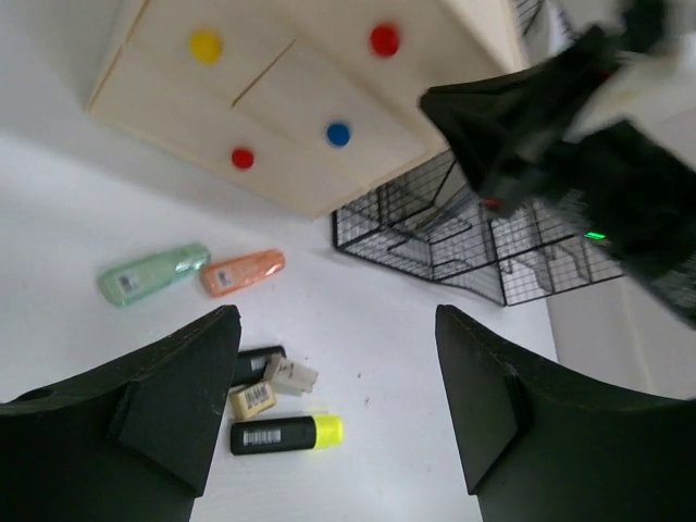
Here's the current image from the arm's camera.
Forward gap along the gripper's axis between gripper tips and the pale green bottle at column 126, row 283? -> about 9.2cm
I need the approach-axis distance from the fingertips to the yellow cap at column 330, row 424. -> about 4.6cm
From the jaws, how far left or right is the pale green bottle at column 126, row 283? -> left 14.7cm
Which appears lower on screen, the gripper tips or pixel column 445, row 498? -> pixel column 445, row 498
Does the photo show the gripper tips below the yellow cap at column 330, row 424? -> no
